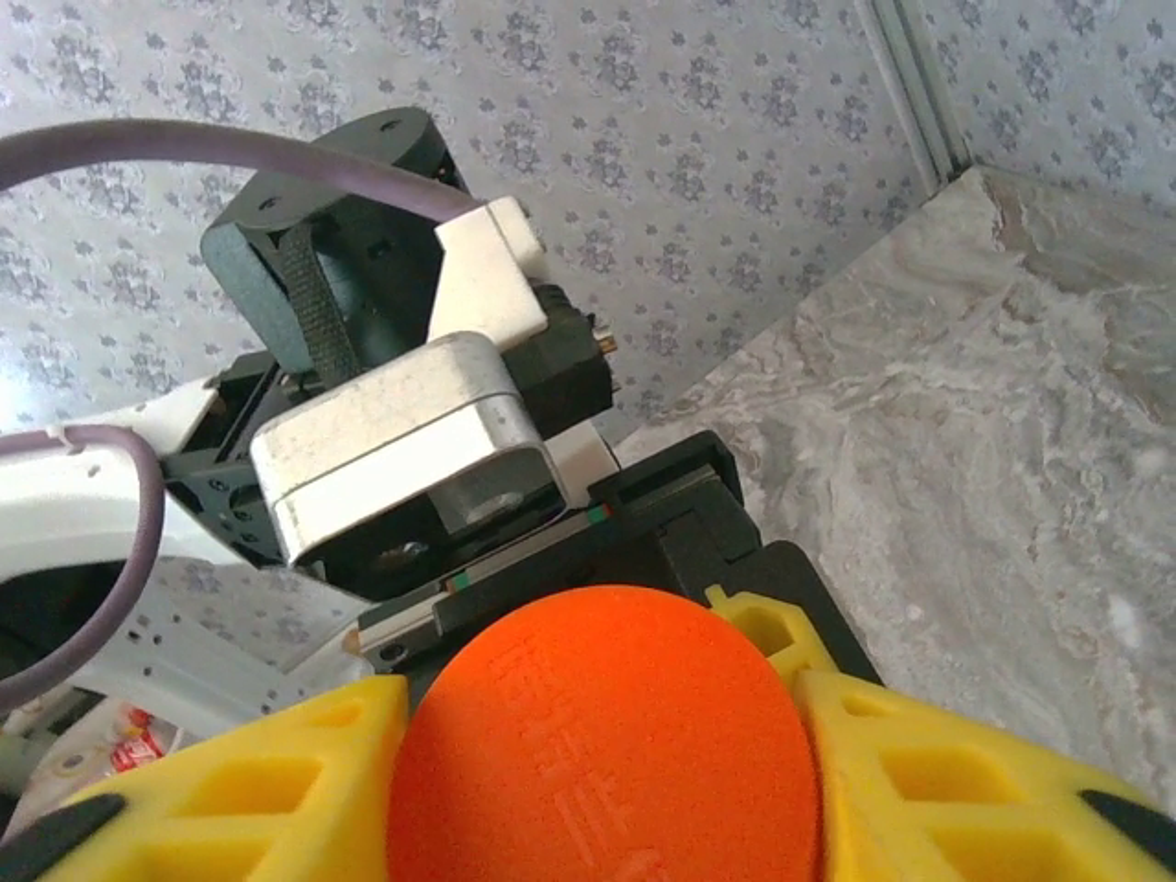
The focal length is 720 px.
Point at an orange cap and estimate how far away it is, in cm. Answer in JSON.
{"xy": [610, 739], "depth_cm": 7.7}
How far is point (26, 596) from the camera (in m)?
0.366
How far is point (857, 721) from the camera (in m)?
0.077
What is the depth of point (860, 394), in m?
0.624
